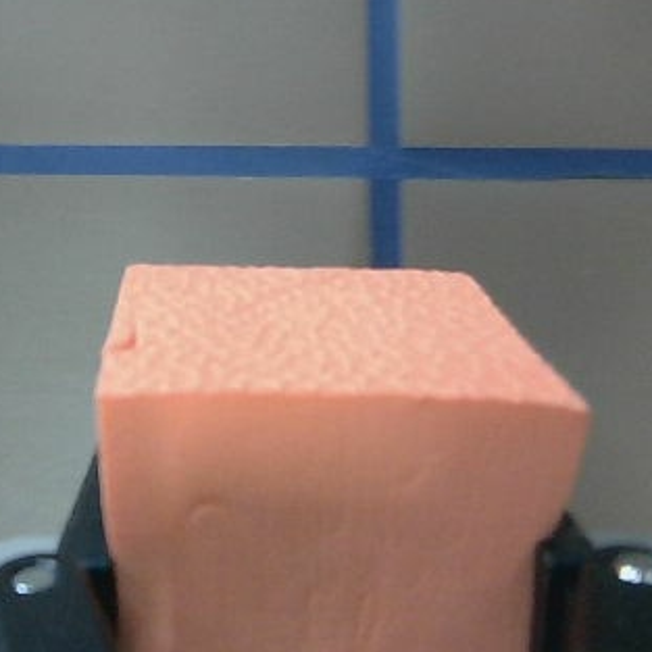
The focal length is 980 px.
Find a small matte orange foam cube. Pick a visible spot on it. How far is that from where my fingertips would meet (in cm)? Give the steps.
Where the fingertips would meet: at (305, 487), depth ≈ 15.9 cm
Small matte orange foam cube: at (340, 446), depth ≈ 11.5 cm
Ahead = object depth - fingertip depth = 11.5 - 15.9 = -4.4 cm
Right of the fingertips ≈ 0.1 cm
Down from the fingertips ≈ -1.5 cm
Straight-line distance = √(ahead² + right² + down²) = √((-4.4)² + 0.1² + (-1.5)²) = 4.6 cm
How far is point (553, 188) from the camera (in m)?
0.300
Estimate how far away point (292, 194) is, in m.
0.311
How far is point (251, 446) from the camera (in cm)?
11.5
